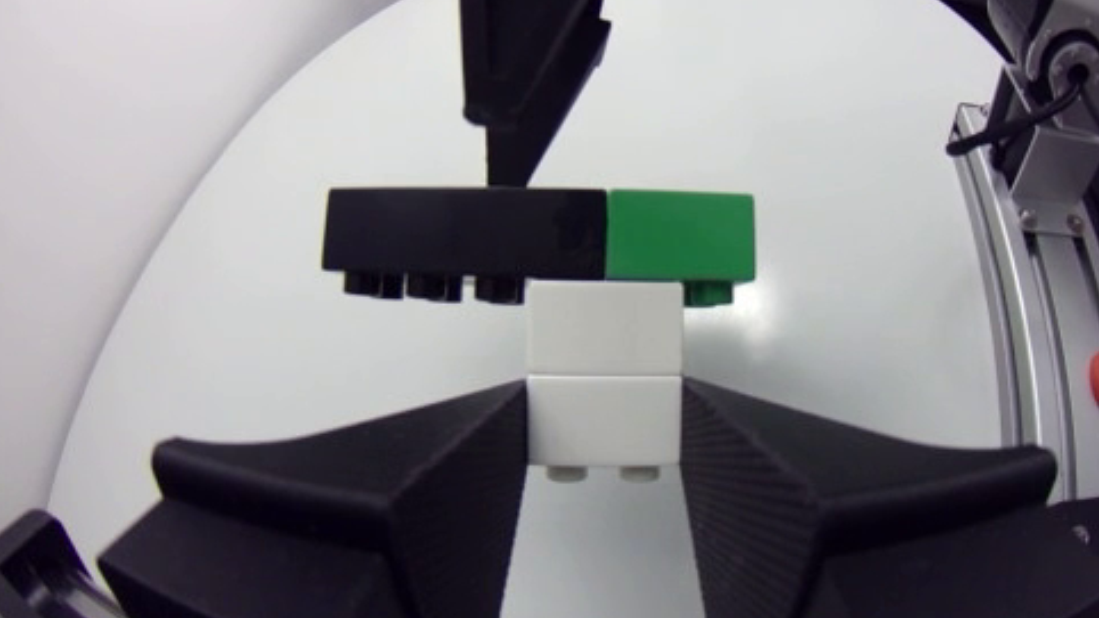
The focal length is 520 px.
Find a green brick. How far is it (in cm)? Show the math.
Position in the image: (678, 233)
Opposite edges: (608, 234), (753, 237)
Size in the image = sqrt((753 - 608)^2 + (237 - 234)^2) = 145 px
Actual size ≈ 3.2 cm
Depth = focal length * actual size / size in the image = 520 * 3.2 / 145 = 11.5 cm
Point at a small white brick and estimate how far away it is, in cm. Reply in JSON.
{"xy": [603, 418], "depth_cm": 10.1}
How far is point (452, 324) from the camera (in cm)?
32.2
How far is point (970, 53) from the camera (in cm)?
37.7
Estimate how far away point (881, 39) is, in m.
0.411
